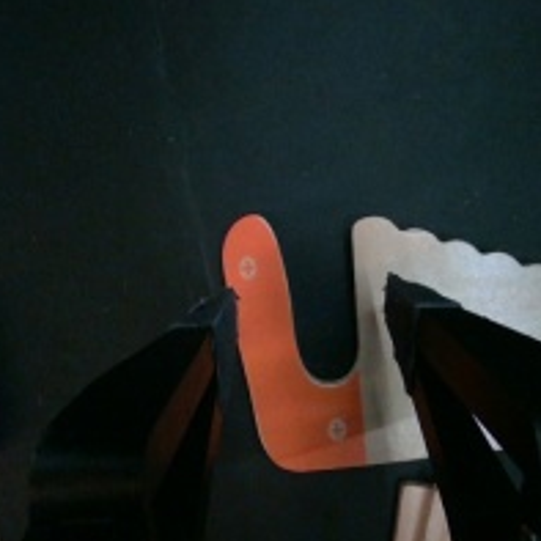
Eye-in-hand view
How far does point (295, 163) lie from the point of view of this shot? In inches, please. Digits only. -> 7.7
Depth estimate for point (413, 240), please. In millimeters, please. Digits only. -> 189
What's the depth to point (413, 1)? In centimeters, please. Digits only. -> 19.3
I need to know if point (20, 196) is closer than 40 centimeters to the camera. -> Yes.
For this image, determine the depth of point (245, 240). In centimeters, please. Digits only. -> 19.7
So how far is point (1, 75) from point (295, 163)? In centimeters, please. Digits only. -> 14.7
